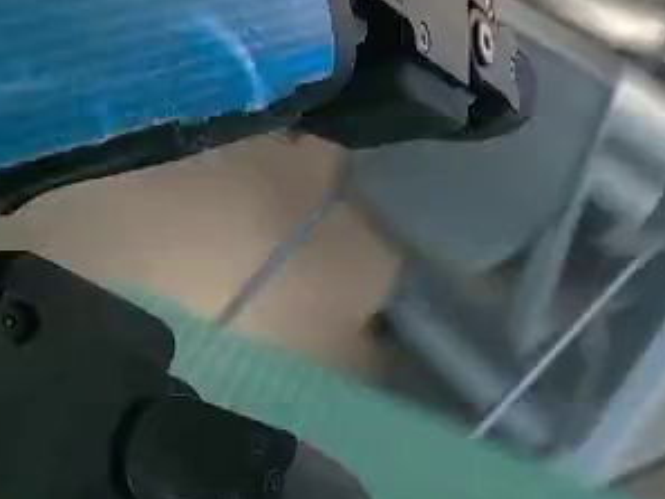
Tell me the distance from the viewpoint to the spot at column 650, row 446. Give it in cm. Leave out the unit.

143.0

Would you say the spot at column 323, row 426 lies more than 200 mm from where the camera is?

Yep

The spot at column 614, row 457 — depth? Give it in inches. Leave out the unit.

52.8

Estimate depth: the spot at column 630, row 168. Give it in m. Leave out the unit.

1.186

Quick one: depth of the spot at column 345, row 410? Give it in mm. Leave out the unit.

469

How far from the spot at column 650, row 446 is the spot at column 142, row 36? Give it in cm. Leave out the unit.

150.9

